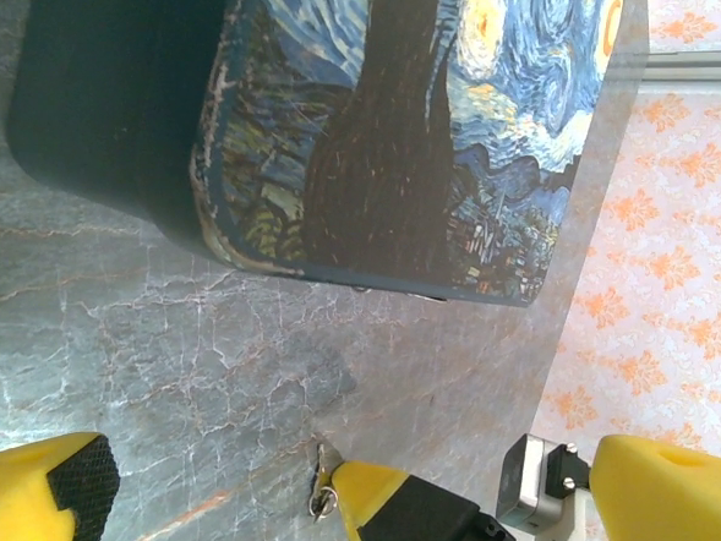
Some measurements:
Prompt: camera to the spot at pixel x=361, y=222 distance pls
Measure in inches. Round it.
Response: 3

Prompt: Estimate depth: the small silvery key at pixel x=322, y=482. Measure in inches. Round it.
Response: 10

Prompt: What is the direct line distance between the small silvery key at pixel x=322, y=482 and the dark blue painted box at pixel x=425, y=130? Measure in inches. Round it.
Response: 8

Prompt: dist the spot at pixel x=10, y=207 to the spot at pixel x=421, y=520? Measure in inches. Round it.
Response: 8

